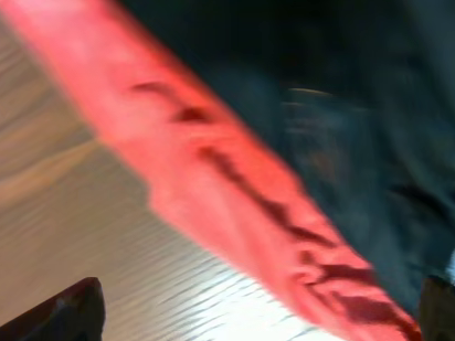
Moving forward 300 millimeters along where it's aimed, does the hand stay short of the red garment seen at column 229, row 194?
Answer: Nope.
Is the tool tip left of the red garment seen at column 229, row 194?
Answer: Nope.
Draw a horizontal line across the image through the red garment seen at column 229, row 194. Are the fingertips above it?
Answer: Nope.
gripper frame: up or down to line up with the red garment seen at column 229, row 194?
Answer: Down.
